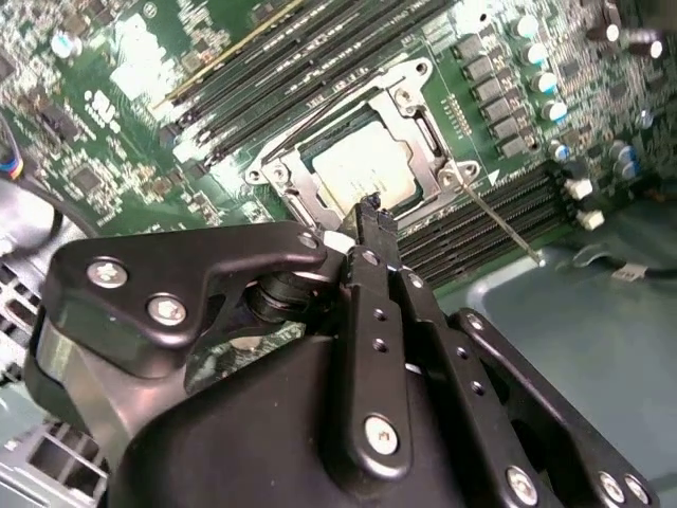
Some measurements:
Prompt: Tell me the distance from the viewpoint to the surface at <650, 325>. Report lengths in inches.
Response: 6.8

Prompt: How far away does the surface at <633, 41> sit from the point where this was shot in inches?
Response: 7.2

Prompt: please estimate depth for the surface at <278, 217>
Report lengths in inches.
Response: 8.8

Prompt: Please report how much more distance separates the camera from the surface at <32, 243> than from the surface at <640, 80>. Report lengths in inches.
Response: 1.9

